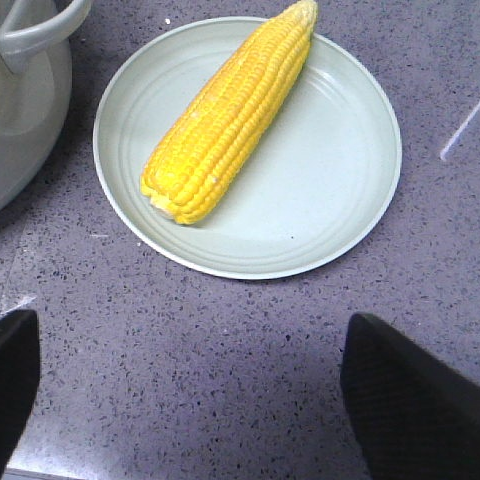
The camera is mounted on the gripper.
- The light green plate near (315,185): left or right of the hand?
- Right
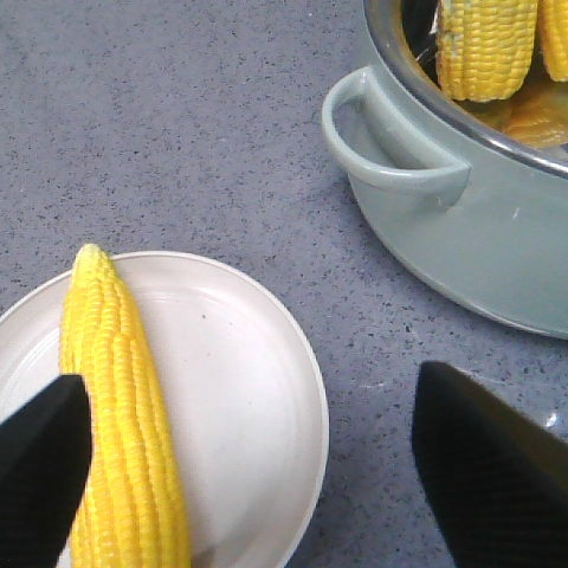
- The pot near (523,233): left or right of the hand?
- Right
